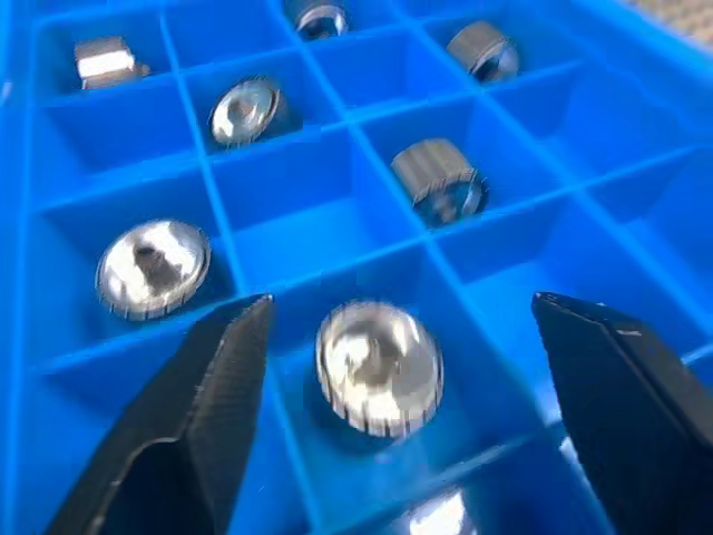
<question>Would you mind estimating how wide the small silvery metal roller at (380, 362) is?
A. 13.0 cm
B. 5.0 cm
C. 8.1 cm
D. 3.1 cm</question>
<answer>D</answer>
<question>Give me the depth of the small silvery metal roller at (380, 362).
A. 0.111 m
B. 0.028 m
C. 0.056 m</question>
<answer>A</answer>
